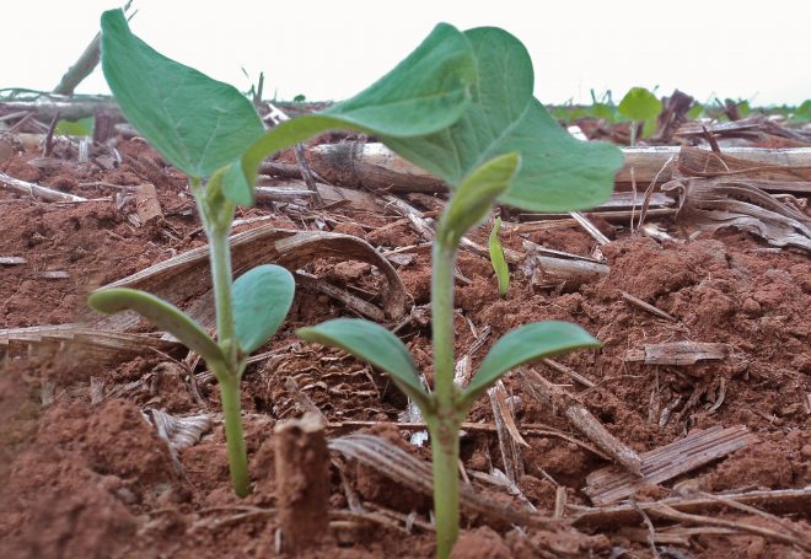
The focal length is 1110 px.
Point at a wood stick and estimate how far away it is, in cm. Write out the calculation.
Pixel: (667, 462)
Endpoints: (586, 494), (748, 431)
Span in pixels = √((748 - 586)² + (494 - 431)²) = 174 px
Actual span ≈ 4.3 cm
Distance = focal length · actual span / span in pixels = 1110 · 4.3 / 174 = 27.4 cm
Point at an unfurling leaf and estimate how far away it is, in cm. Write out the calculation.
Pixel: (176, 103)
Endpoints: (102, 39), (237, 157)
Span in pixels = √((237 - 102)² + (157 - 39)²) = 179 px
Actual span ≈ 3.9 cm
Distance = focal length · actual span / span in pixels = 1110 · 3.9 / 179 = 24.2 cm
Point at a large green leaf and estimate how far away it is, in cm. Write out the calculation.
Pixel: (381, 105)
Endpoints: (226, 178), (474, 60)
Span in pixels = √((474 - 226)² + (178 - 60)²) = 275 px
Actual span ≈ 5.0 cm
Distance = focal length · actual span / span in pixels = 1110 · 5.0 / 275 = 20.2 cm
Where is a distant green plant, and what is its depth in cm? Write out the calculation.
Pixel: (499, 258)
Endpoints: (495, 219), (504, 295)
Span in pixels = √((504 - 495)² + (295 - 219)²) = 77 px
Actual span ≈ 2.5 cm
Distance = focal length · actual span / span in pixels = 1110 · 2.5 / 77 = 36.0 cm
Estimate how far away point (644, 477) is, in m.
0.272
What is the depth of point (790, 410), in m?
0.303
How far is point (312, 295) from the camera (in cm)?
35.5
